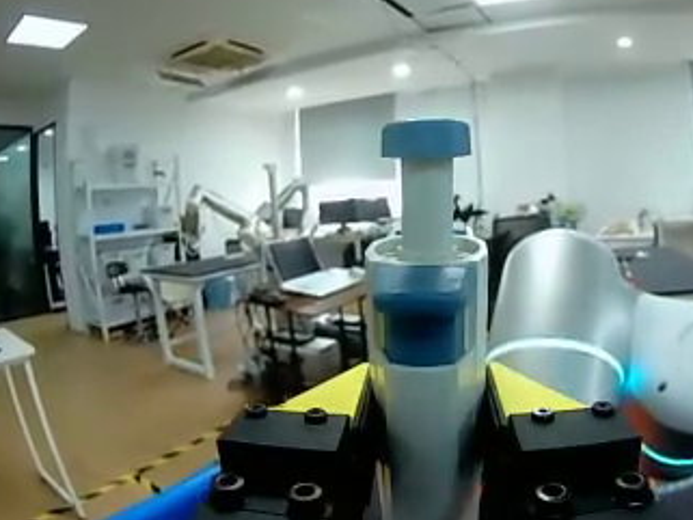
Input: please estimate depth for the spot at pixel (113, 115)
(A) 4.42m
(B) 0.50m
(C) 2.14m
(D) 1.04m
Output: A
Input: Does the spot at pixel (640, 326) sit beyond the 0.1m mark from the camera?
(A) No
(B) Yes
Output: B
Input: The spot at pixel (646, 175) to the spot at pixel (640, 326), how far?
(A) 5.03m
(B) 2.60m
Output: A
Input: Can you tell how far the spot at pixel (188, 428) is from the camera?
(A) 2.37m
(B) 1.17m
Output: A
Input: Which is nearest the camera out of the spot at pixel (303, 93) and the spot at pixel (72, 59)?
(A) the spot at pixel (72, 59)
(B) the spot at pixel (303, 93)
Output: A
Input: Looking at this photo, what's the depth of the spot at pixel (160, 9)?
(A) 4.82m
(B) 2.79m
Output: B
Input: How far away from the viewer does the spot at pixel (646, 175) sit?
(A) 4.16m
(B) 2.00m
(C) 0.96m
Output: A
